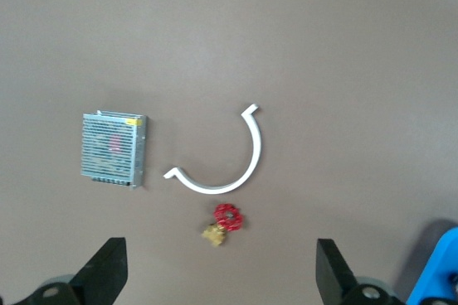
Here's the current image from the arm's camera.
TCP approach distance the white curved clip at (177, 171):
15.2 in
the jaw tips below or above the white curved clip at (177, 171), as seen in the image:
Below
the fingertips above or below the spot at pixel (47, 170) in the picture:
Below
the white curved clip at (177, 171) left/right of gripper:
Left
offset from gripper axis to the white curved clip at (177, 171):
Left 4.0 in and down 1.4 in
